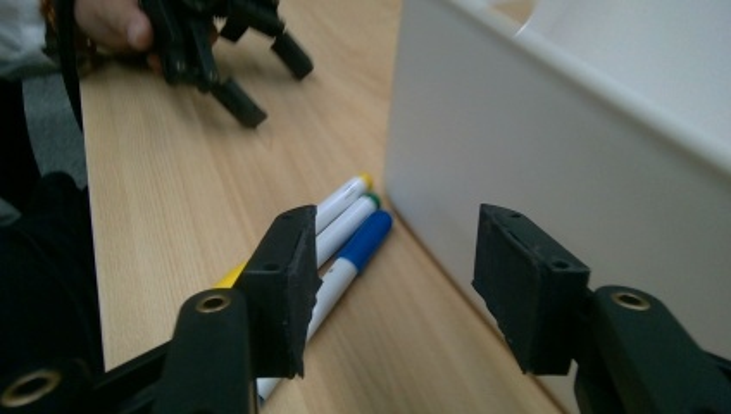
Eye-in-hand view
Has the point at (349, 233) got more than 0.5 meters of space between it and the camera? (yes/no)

No.

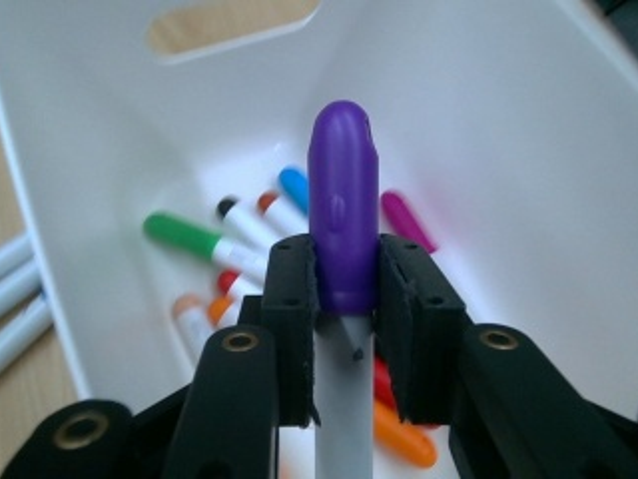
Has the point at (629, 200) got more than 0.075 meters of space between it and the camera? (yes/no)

Yes.

